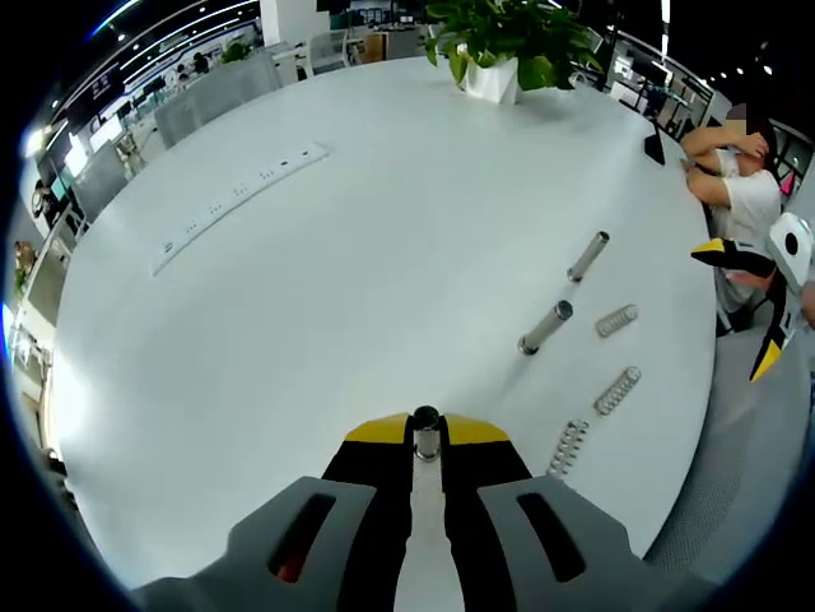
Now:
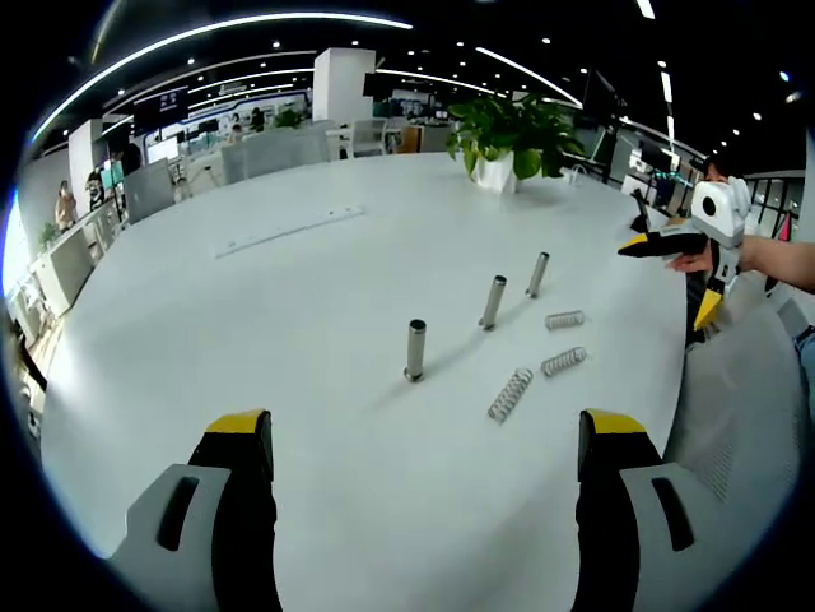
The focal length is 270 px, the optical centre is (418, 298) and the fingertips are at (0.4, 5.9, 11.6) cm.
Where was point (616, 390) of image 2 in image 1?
[670, 423]
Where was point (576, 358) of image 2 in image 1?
[630, 382]
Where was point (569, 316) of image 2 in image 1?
[621, 315]
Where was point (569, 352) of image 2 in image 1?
[623, 377]
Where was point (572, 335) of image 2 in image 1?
[623, 341]
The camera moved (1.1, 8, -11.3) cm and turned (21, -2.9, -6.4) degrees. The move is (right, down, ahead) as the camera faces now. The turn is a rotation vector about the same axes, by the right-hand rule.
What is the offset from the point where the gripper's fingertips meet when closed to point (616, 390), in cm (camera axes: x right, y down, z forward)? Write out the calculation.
Same point in image 1: (670, 423)
Lens distortion: too large to triangulate
Depth ≈ 20.4 cm
Right of the camera ≈ 19.9 cm
Down from the camera ≈ 9.2 cm
Offset = (right, down, depth) − fingertips = (19.9, 9.2, 20.4) − (0.4, 5.9, 11.6) = (19.5, 3.3, 8.8) cm
Is that point where the fingertips would close? no
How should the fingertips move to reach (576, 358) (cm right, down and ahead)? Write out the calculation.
Same point in image 1: (630, 382)
Lens distortion: too large to triangulate
Depth ≈ 23.0 cm
Right of the camera ≈ 15.7 cm
Down from the camera ≈ 6.0 cm
Offset = (right, down, depth) − fingertips = (15.7, 6.0, 23.0) − (0.4, 5.9, 11.6) = (15.3, 0.1, 11.4) cm
Is that point where the fingertips would close? no
